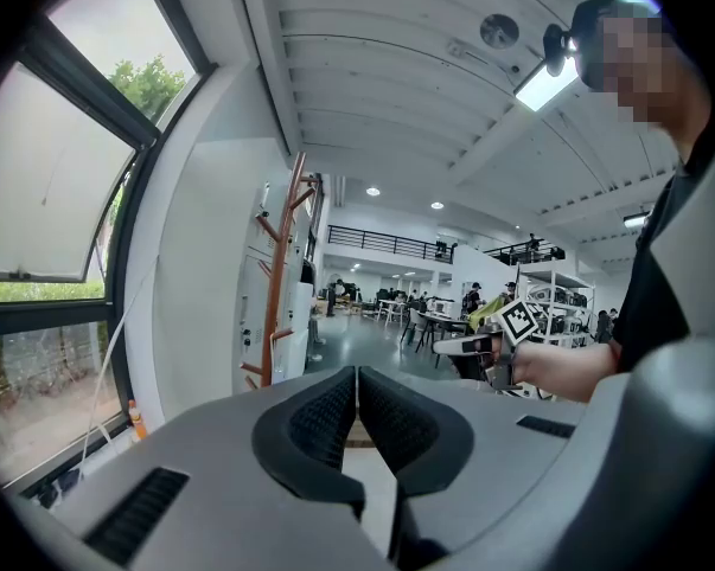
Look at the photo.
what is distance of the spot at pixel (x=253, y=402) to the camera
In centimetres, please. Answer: 6.4 centimetres
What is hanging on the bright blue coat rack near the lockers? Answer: The coat rack is reddish-brown rather than blue, and nothing is clearly hanging on it.
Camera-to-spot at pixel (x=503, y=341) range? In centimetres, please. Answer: 25.1 centimetres
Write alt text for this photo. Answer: A wide-angle view from a gripper shows a bright, high-ceilinged workspace with a window on the left and a person wearing a headset on the right.
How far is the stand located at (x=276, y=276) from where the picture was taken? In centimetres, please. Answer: 49.5 centimetres
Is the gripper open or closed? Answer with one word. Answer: Closed
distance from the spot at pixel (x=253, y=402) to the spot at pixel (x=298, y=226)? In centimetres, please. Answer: 129.8 centimetres
